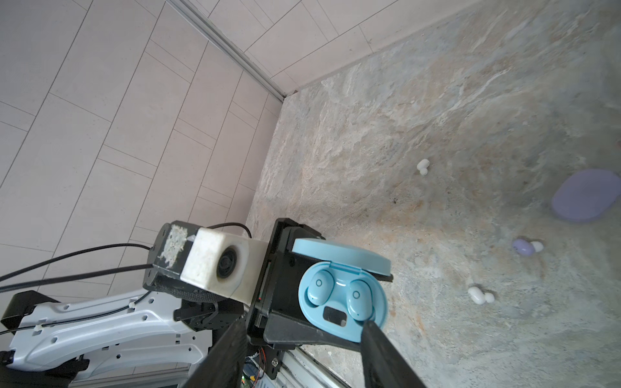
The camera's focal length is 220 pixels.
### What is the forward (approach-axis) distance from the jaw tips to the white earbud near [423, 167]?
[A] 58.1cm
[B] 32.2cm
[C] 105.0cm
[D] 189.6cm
B

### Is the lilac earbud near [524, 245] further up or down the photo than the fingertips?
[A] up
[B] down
A

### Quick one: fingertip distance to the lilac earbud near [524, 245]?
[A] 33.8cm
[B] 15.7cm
A

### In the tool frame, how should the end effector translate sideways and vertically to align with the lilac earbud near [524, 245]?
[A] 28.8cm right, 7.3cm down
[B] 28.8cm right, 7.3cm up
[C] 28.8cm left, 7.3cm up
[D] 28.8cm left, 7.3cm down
A

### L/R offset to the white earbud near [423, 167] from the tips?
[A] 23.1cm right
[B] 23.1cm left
A

